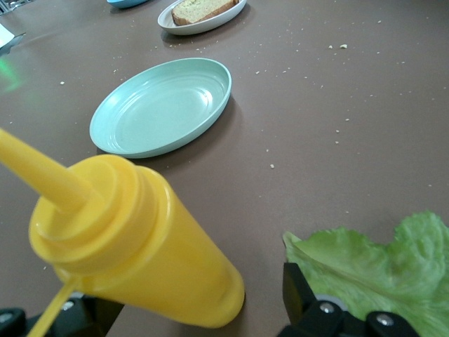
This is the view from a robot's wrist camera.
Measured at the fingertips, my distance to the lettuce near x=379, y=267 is 11 cm.
